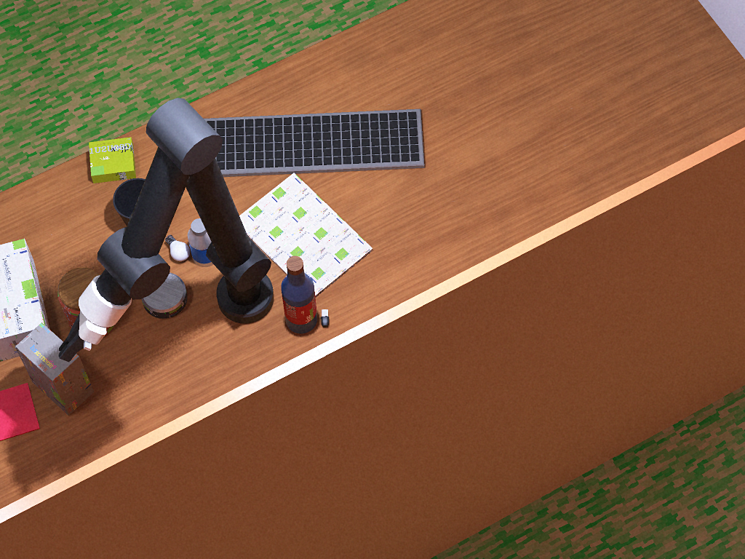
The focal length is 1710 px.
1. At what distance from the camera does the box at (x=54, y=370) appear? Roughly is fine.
3.0 m
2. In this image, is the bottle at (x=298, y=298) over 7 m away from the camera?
Nope
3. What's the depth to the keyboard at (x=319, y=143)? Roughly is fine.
3.4 m
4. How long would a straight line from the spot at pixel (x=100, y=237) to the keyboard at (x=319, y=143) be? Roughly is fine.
0.5 m
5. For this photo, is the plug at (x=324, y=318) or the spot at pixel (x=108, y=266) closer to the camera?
The spot at pixel (x=108, y=266)
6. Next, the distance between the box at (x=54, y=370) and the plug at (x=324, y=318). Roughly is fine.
0.5 m
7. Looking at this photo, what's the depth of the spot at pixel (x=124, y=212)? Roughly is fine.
3.3 m
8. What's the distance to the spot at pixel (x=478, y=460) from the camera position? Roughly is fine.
3.5 m
